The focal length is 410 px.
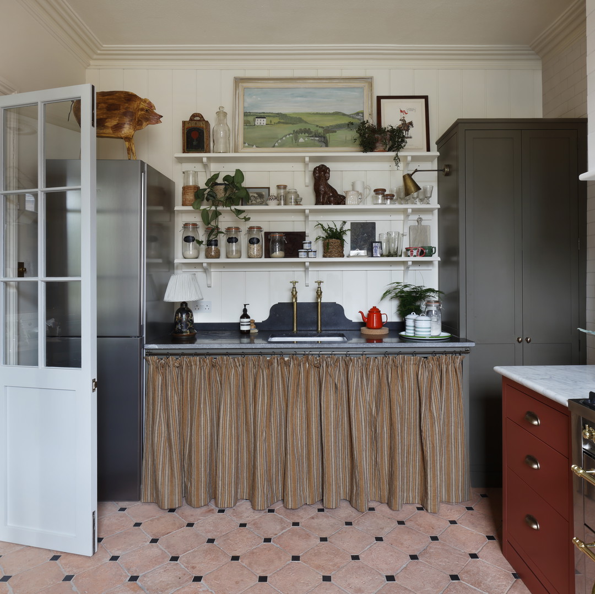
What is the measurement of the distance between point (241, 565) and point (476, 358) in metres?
1.88

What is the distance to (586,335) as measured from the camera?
270 cm

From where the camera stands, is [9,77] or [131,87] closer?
[9,77]

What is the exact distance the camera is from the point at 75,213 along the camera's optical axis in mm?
2105

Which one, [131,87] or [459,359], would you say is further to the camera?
[131,87]

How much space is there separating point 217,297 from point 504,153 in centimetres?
227

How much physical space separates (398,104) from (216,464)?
2.91 m

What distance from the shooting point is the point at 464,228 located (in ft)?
9.04

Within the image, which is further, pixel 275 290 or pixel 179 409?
pixel 275 290

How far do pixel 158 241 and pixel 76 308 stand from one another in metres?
0.86

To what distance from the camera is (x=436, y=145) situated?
126 inches

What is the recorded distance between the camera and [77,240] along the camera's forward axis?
2.08 m

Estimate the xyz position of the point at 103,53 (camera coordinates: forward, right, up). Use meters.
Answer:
(3.15, -1.49, 1.87)

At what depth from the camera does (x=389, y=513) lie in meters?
2.44

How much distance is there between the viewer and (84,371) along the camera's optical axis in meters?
2.03

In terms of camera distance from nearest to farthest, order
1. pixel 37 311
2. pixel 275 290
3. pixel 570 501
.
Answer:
pixel 570 501
pixel 37 311
pixel 275 290

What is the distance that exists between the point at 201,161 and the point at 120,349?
1.54 m

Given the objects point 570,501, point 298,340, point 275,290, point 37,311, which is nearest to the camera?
point 570,501

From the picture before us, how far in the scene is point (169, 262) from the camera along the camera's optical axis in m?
3.05

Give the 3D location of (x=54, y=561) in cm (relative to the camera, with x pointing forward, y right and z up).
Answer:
(203, -120, -131)

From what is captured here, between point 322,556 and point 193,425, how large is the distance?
3.35ft

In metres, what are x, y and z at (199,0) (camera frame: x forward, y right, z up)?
(2.61, -0.62, 1.88)

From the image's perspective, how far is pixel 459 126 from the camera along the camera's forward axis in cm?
273
